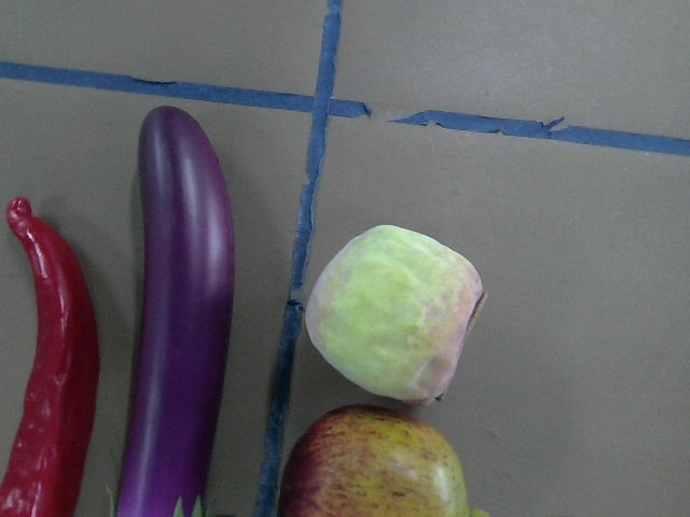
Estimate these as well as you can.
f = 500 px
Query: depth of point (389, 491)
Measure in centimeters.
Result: 18.4 centimeters.
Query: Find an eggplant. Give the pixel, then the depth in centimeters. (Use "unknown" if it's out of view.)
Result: (184, 312), 22.8 centimeters
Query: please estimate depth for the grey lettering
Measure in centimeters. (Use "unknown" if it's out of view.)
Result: unknown
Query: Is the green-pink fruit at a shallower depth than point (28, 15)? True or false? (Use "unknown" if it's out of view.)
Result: True.
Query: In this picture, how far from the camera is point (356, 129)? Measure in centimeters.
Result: 28.1 centimeters.
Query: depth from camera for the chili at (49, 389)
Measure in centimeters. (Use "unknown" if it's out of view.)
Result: 22.7 centimeters.
